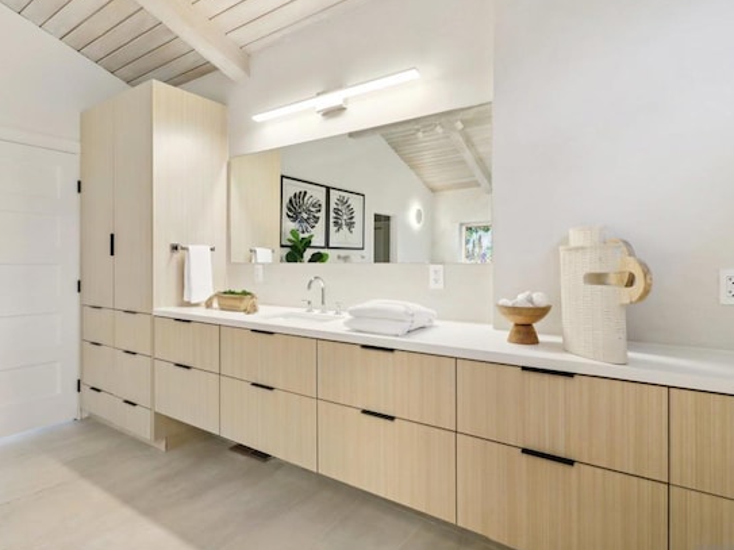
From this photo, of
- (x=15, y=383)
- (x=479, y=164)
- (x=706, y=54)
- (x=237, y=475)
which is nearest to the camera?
(x=706, y=54)

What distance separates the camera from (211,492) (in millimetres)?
2175

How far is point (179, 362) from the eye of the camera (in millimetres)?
2442

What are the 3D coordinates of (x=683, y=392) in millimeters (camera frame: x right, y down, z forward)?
(856, 318, 1081)

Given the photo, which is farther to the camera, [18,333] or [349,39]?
[18,333]

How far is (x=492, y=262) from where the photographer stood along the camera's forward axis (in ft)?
6.35

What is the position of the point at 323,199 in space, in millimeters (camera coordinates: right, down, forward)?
(-285, -497, 2599)

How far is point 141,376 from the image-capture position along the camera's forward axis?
2669 millimetres

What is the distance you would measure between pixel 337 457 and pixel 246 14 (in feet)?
8.77

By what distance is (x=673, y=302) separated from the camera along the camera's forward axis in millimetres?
1477

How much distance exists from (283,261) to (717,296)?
2.30 metres

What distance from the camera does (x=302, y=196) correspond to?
2.68 metres

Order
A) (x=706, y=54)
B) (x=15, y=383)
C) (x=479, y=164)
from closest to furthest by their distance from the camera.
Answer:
(x=706, y=54), (x=479, y=164), (x=15, y=383)

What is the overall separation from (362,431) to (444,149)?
57.5 inches

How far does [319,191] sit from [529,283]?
57.6 inches

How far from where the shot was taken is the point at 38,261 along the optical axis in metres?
2.93

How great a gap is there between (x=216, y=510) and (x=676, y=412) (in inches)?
79.7

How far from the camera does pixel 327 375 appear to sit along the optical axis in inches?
69.9

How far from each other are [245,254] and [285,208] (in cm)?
53

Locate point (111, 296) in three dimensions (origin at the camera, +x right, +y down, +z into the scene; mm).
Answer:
(-1862, 157, 2890)

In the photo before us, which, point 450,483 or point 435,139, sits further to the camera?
point 435,139

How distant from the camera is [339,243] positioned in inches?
99.9

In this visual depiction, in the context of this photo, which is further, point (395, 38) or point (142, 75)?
point (142, 75)
